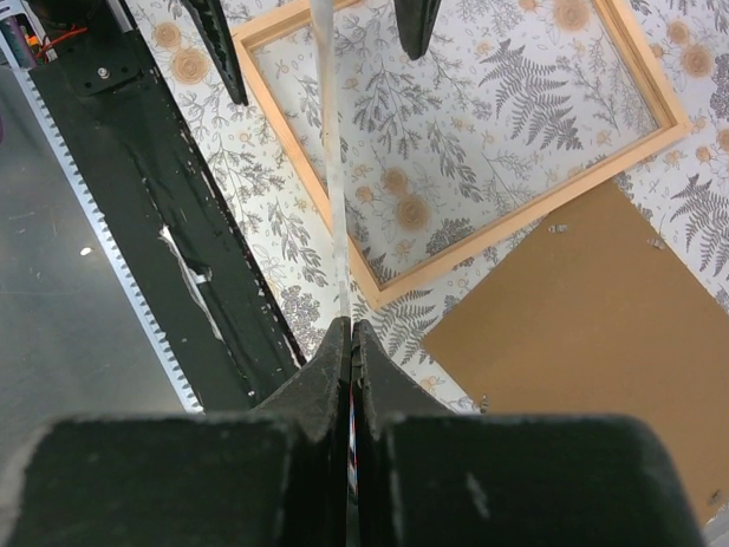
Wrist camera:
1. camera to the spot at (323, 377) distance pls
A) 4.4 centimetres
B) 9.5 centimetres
B
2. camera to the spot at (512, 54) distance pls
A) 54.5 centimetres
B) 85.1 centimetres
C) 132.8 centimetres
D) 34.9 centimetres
A
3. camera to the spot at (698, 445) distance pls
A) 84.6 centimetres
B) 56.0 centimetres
B
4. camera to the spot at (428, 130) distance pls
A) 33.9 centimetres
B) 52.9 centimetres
B
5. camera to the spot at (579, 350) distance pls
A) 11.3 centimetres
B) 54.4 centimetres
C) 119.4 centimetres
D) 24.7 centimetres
B
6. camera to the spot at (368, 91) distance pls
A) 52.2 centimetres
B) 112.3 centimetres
A
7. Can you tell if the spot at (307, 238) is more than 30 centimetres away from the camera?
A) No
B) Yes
B
